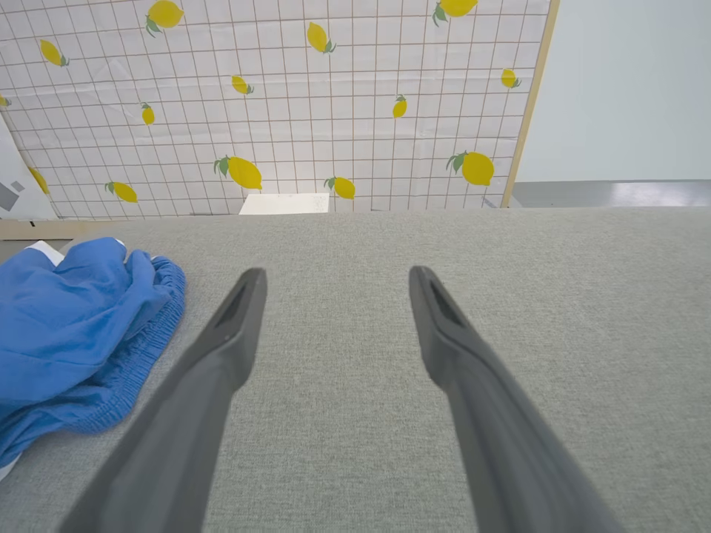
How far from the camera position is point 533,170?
1.104 m

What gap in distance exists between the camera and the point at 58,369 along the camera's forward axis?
189 millimetres

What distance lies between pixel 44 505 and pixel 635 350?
1.264ft

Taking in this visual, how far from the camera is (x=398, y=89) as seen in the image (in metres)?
0.791

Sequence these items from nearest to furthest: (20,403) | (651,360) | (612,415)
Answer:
(20,403) → (612,415) → (651,360)

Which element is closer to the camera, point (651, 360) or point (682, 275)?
point (651, 360)

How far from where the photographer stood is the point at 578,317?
29.4cm

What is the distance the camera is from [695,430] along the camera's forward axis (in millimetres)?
224

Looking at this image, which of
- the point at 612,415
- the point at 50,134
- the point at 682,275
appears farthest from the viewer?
the point at 50,134

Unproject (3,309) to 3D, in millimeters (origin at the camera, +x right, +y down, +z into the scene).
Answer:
(-210, 26, 192)

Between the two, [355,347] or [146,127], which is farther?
[146,127]

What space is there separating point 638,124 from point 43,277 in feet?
4.408

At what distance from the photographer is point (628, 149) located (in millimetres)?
1075

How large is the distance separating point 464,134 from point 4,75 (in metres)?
1.072

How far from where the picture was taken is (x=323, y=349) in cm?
26.3

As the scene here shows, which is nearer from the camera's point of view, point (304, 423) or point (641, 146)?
point (304, 423)

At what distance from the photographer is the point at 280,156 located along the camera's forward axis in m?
0.873

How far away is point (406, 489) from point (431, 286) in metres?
0.149

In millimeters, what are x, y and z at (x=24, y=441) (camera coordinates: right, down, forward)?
(-189, 101, 186)

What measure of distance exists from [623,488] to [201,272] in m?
0.340

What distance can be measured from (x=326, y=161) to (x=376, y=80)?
21.6 cm

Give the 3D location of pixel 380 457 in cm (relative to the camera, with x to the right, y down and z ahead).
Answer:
(1.3, 10.7, 20.8)

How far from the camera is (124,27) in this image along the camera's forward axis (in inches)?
26.63
